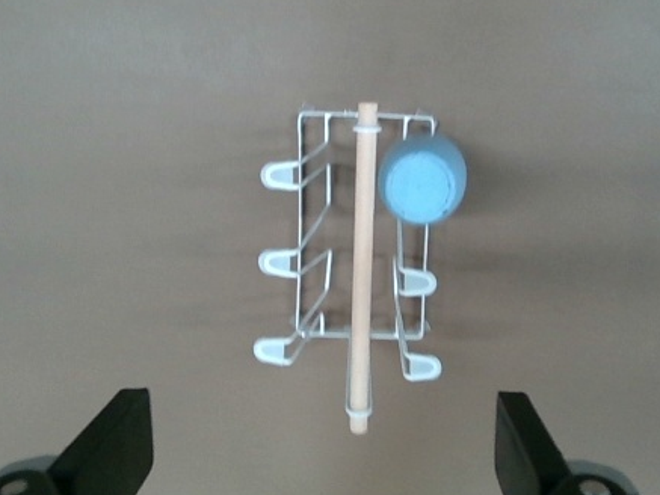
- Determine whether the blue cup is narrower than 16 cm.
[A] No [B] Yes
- [B] Yes
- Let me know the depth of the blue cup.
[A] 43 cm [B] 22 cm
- [A] 43 cm
